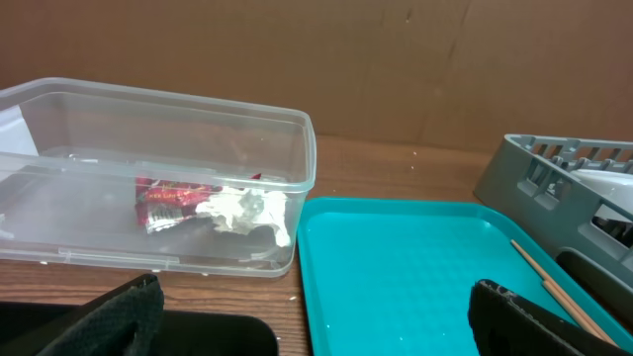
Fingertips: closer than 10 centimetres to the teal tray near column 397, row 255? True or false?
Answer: False.
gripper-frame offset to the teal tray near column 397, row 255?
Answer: Right 9.0 centimetres / down 16.5 centimetres / forward 21.7 centimetres.
